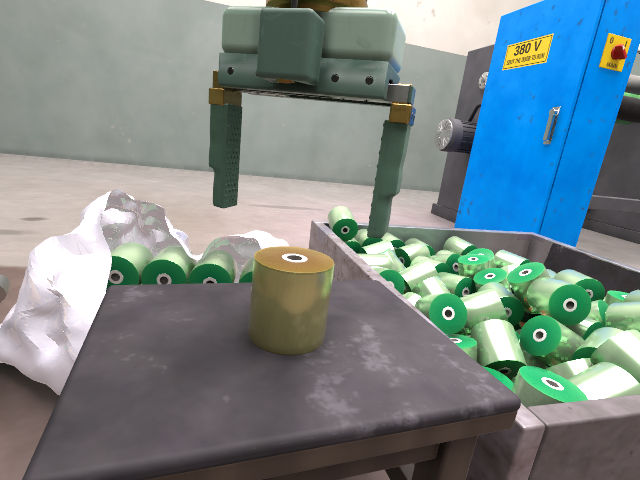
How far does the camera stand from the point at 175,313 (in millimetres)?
306

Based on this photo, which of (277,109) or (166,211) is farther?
(277,109)

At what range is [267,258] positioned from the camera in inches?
10.64

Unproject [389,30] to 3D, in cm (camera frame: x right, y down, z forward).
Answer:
(3.8, -11.5, 20.5)

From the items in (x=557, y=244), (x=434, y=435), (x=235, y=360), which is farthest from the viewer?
(x=557, y=244)

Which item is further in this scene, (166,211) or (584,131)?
(166,211)

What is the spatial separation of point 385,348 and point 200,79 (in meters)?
2.69

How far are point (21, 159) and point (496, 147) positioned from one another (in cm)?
258.6

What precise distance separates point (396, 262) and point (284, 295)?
0.55 m

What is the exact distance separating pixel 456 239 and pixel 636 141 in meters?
1.76

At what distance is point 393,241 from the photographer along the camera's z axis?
2.930 ft

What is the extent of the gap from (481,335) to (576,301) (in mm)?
146

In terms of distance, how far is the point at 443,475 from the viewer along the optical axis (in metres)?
0.27

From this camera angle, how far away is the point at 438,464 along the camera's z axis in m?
0.27

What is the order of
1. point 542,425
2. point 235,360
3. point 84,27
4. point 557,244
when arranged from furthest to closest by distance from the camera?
point 84,27
point 557,244
point 542,425
point 235,360

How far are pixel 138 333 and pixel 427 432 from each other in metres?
0.21

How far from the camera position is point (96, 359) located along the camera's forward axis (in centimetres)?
23.8

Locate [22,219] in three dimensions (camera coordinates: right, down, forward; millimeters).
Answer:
(-889, -61, 1119)

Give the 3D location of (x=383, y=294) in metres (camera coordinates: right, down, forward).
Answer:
(0.067, 0.058, 0.398)

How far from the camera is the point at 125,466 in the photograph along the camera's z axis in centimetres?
17.0

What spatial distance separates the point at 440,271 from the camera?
77.7 centimetres

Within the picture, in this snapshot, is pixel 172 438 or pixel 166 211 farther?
pixel 166 211

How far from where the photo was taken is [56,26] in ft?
7.44
